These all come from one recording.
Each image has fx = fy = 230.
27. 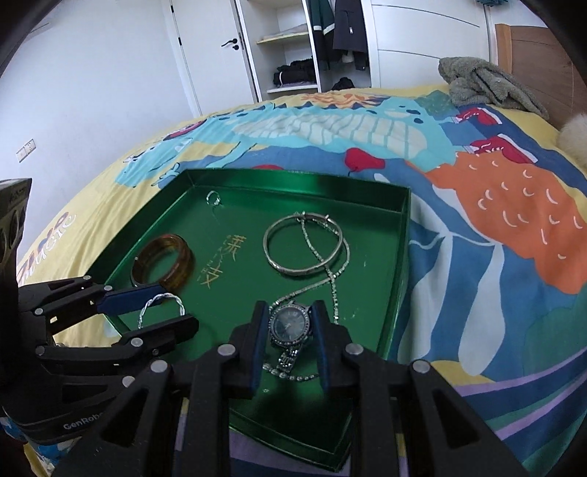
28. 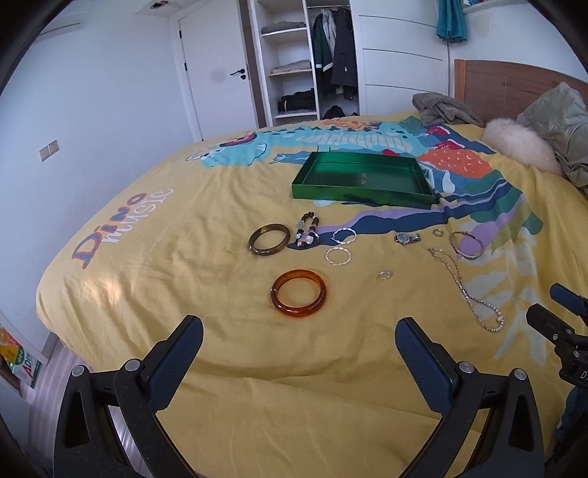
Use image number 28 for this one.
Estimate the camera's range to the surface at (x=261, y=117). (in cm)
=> 194.7
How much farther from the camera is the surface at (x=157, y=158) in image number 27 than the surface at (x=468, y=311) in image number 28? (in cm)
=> 26.6
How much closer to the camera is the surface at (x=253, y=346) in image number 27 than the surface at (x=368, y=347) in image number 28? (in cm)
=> 15.4
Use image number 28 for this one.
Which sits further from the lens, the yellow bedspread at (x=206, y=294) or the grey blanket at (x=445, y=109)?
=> grey blanket
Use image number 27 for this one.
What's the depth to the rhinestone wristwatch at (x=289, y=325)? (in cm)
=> 11.2
